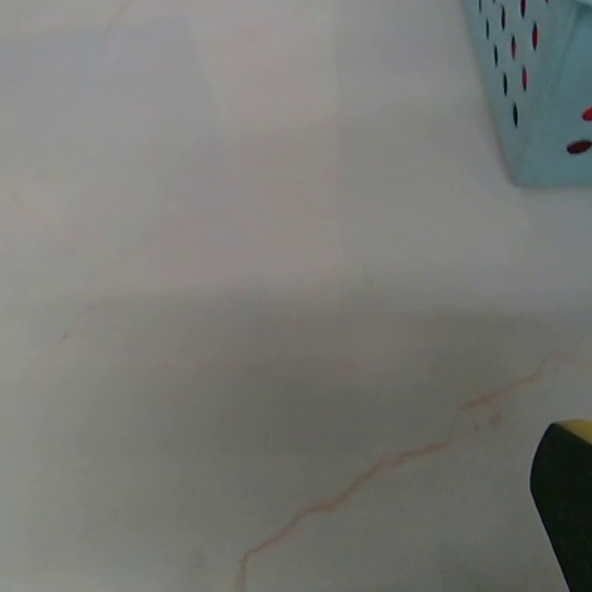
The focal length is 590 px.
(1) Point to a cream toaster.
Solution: not in this picture
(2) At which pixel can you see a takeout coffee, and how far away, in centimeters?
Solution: can't see any takeout coffee
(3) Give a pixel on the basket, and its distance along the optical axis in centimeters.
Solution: (540,76), 16.3 cm
